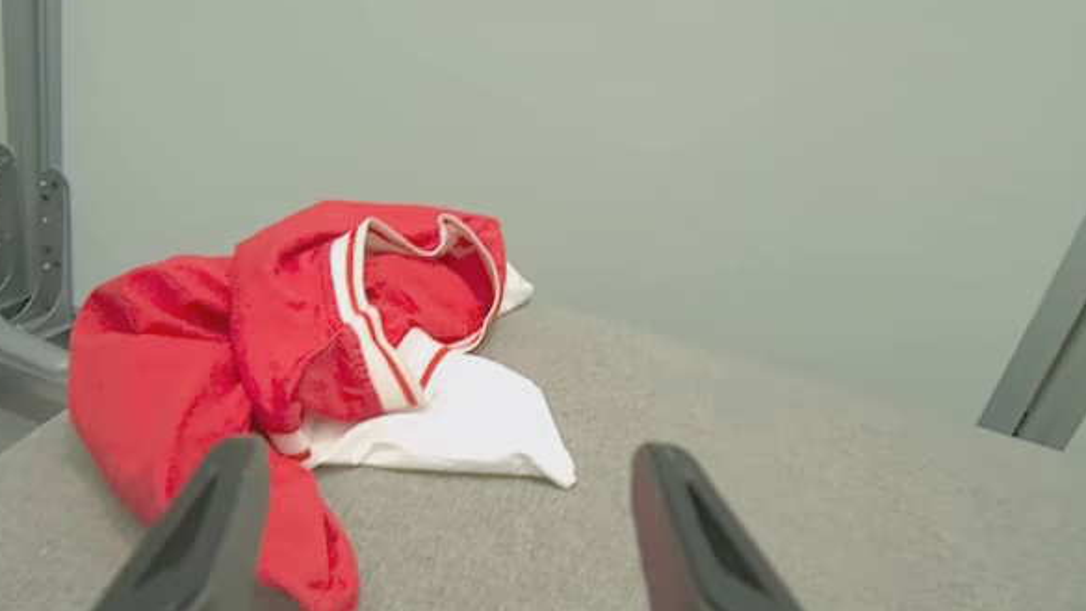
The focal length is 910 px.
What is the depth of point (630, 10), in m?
0.757
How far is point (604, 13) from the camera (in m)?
0.766
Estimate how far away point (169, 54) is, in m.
0.918
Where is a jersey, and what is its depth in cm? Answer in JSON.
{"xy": [193, 344], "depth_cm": 35.4}
